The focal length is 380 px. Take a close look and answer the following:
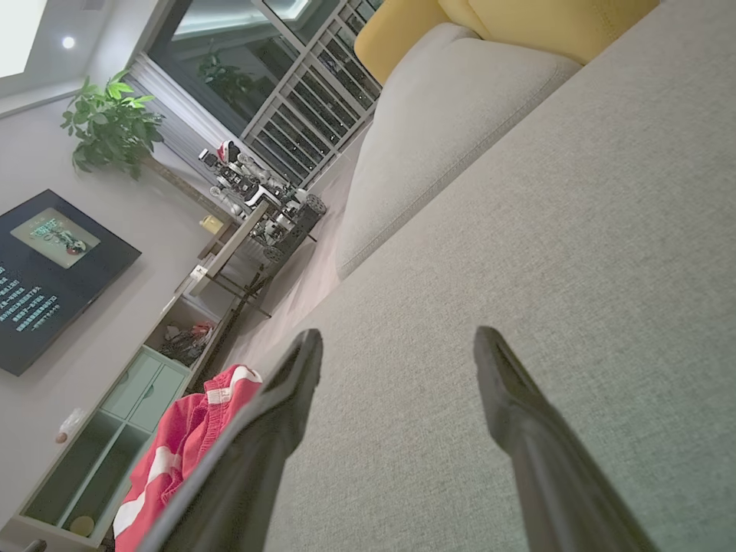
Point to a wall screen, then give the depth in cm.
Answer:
(8, 276), 230.1 cm

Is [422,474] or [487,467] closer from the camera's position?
[487,467]

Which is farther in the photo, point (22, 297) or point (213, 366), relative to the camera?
point (213, 366)

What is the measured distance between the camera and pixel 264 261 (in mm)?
3861

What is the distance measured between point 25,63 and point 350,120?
2.711 metres

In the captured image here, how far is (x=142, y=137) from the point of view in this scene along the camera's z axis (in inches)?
137.66

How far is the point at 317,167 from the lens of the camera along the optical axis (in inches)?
175.51

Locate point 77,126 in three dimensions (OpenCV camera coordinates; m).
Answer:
(-2.397, -1.234, 3.284)

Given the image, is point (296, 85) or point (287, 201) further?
point (296, 85)

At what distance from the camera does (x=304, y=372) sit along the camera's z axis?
0.092 m

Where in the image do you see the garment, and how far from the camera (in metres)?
[184, 451], 0.451 metres

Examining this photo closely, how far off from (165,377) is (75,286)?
904 mm

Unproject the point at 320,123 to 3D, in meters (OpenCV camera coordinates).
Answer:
(-0.496, -1.613, 4.195)

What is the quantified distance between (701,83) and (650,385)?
0.684ft

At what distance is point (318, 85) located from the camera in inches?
157.41

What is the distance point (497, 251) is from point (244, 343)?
2537 millimetres

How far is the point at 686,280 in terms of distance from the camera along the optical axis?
164 millimetres

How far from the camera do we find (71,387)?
2.208 meters

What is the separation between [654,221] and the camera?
19.4 cm
